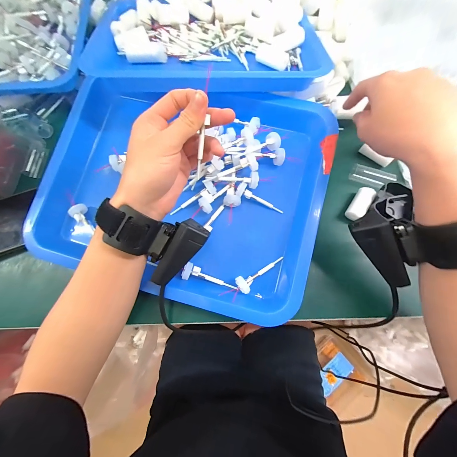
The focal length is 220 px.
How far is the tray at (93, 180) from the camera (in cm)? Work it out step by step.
Edge pixels: (47, 166), (318, 230)
Physical span ≈ 35.6 cm
Apparent span = √((318 − 47)² + (230 − 166)²) = 278 px
Distance = focal length × physical span ÷ apparent span = 220 × 35.6 ÷ 278 = 28.2 cm
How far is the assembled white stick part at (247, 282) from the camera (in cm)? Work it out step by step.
Edge pixels: (234, 281), (283, 258)
Physical span ≈ 6.3 cm
Apparent span = √((283 − 234)² + (281 − 258)²) = 54 px
Distance = focal length × physical span ÷ apparent span = 220 × 6.3 ÷ 54 = 25.7 cm
